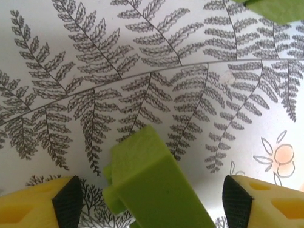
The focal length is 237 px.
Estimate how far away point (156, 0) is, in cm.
9.1
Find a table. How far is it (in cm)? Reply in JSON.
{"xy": [43, 45], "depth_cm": 8.6}
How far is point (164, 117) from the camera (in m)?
0.098
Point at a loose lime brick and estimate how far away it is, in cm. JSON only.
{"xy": [154, 191], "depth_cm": 6.8}
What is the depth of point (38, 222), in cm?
6.1
